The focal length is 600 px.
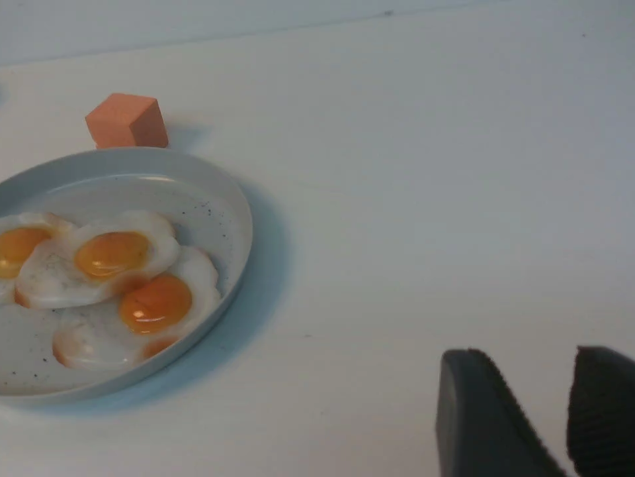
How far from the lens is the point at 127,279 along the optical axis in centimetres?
31.1

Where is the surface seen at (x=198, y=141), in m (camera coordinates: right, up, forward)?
(-0.087, 0.071, 0.436)

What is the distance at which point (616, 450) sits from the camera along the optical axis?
0.322ft

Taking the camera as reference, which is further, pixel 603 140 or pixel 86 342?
pixel 603 140

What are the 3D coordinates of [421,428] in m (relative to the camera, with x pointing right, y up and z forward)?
(0.044, -0.081, 0.258)

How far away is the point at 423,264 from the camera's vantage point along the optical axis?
329 mm

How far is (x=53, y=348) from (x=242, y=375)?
9.7cm

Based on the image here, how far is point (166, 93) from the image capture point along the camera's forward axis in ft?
1.610

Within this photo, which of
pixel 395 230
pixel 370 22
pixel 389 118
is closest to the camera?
pixel 395 230

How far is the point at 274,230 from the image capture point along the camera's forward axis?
1.176 ft

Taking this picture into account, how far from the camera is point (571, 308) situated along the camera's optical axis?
30.0 cm

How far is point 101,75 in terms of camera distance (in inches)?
20.63

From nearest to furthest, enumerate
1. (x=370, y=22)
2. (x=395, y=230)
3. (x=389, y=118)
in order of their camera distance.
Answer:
(x=395, y=230)
(x=389, y=118)
(x=370, y=22)

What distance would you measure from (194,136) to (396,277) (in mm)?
202

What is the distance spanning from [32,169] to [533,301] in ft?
1.019

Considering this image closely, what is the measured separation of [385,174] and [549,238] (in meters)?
0.107

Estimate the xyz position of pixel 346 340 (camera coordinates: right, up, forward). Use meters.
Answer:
(0.014, -0.050, 0.295)

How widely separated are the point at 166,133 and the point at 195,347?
19.4 cm

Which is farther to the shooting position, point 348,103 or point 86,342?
point 348,103

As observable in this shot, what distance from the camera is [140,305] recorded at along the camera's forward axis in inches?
11.90

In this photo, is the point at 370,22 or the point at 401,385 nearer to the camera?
the point at 401,385

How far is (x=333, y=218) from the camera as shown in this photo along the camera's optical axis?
0.363 meters

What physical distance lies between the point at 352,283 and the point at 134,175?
0.172 m
